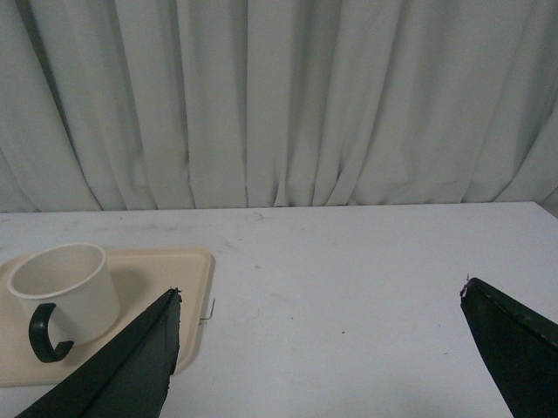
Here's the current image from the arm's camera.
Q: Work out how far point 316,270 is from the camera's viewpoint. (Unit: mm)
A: 518 mm.
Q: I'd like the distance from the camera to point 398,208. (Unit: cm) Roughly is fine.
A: 67 cm.
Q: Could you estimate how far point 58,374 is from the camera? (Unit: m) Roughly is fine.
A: 0.37 m.
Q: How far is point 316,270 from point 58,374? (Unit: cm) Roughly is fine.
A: 34 cm.
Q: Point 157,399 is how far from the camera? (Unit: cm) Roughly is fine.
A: 8 cm.
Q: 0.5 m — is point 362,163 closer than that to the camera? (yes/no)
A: No.
